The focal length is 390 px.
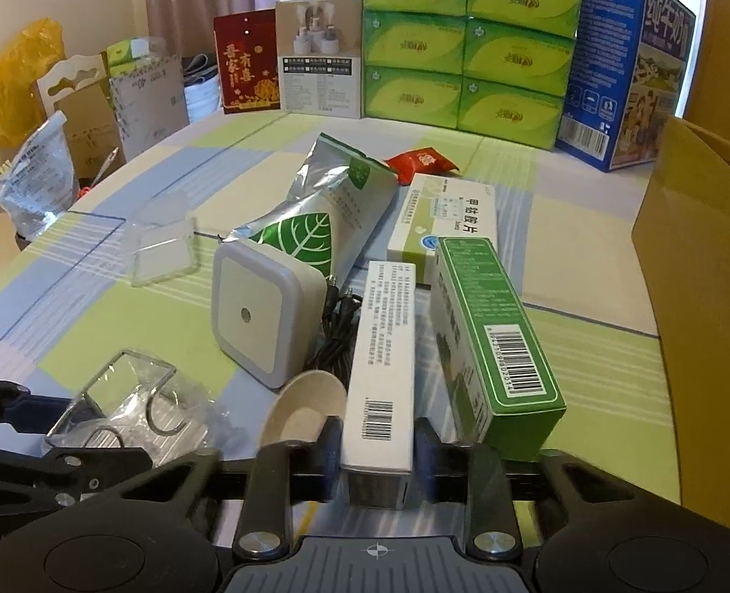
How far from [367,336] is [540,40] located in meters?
0.440

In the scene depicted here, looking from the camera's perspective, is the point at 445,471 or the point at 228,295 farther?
the point at 228,295

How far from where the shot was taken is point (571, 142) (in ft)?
1.510

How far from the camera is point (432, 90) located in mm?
477

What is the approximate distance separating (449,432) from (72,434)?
187mm

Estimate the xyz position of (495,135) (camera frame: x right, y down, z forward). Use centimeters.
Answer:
(17.1, -21.8, 48.6)

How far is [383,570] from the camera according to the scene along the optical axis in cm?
4.8

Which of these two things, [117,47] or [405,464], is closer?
[405,464]

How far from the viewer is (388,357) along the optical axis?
15.7cm

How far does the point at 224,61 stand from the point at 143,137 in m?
0.711

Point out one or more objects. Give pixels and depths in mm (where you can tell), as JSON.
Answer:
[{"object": "black cable", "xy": [335, 329]}, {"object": "green box", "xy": [490, 335], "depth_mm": 158}, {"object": "open cardboard box", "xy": [725, 309]}, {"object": "white spoon", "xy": [305, 404], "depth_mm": 168}, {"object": "long white box", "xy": [380, 366], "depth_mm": 152}]

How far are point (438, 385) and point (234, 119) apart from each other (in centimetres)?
53.6

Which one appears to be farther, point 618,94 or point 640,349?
point 618,94

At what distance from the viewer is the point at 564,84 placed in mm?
402

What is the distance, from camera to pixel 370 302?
0.631 ft

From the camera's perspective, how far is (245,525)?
0.191 ft

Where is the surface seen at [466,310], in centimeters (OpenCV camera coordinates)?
(4.4, 0.6, 17.0)

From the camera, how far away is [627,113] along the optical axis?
0.383m
